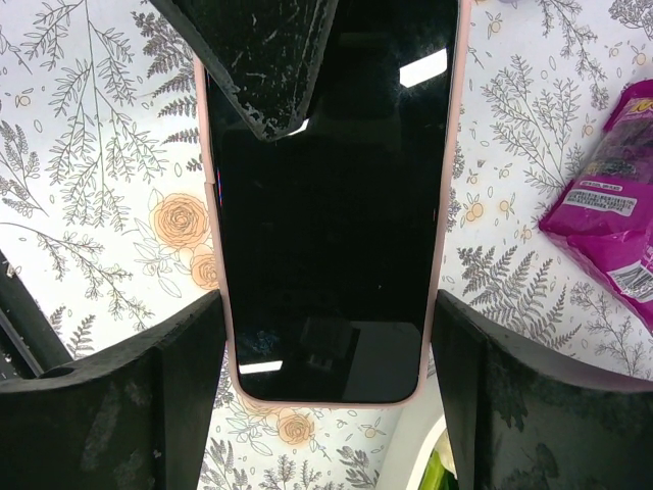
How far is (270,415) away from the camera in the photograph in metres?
0.319

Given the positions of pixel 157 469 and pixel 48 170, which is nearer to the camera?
pixel 157 469

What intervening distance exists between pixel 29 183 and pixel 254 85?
0.250 m

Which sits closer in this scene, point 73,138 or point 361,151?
point 361,151

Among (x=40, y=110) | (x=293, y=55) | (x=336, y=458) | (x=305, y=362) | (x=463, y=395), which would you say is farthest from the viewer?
(x=336, y=458)

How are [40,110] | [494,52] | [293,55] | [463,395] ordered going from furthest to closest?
[494,52] → [40,110] → [463,395] → [293,55]

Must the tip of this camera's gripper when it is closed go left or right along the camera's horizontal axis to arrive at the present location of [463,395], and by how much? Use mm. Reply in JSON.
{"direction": "right", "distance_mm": 37}

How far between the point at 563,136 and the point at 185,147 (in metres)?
0.298

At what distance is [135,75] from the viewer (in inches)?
10.33

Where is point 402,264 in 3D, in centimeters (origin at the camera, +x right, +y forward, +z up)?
(2.3, 13.0, -0.5)

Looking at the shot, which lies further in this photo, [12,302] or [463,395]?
[12,302]

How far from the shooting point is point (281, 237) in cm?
12.7

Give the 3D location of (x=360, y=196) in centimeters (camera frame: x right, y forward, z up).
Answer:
(0.9, 12.1, 1.6)

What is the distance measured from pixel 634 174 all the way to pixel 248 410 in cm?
33.6

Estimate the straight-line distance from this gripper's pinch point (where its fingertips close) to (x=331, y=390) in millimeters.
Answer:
34

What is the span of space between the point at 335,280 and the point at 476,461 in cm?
6.5

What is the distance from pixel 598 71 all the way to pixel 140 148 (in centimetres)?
36.1

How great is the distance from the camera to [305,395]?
15.3cm

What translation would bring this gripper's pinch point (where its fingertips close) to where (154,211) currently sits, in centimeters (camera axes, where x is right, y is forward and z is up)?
(-12.1, 12.9, 4.6)

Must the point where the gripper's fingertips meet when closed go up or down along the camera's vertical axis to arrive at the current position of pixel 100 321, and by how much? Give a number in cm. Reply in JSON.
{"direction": "down", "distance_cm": 3.2}

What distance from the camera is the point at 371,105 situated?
11.1 centimetres

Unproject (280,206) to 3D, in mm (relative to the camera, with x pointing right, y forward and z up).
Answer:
(-15, 123, 13)

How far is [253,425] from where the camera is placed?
31.8 cm

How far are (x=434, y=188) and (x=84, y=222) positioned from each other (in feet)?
0.822

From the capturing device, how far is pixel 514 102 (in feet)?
1.031

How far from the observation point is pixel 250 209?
0.405ft

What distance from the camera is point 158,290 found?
288mm
